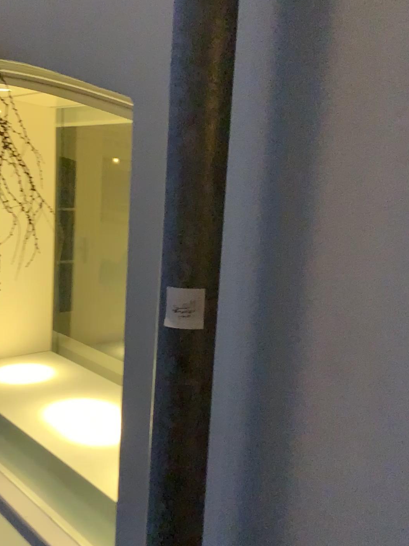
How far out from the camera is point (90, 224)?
262cm

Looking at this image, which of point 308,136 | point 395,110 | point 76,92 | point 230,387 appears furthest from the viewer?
point 76,92

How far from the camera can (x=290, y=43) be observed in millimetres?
783

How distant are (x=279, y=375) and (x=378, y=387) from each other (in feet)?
0.50

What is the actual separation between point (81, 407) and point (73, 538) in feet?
1.73

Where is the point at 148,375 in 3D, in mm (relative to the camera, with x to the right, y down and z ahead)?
(-96, 175, 1056)

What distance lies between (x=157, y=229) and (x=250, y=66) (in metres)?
0.30

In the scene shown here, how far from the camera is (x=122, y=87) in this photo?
1.08 m

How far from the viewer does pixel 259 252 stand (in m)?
0.83

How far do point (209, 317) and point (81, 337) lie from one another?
1917 millimetres

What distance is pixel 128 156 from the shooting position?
104 centimetres

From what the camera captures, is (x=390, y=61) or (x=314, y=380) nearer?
(x=390, y=61)

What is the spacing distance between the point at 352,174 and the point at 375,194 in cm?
4

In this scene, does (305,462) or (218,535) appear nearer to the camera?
(305,462)

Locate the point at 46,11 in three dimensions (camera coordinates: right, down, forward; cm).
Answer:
(-33, -54, 126)

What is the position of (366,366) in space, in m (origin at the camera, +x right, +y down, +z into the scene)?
(0.19, 0.11, 0.72)

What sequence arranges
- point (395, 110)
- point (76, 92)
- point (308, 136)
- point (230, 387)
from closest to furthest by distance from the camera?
point (395, 110), point (308, 136), point (230, 387), point (76, 92)

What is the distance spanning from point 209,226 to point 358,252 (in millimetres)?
176

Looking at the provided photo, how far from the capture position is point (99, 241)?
254 centimetres

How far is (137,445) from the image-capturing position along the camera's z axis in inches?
42.3

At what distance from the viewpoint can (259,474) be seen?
0.86m

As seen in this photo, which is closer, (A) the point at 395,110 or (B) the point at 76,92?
(A) the point at 395,110

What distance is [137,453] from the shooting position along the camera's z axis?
1.08 m
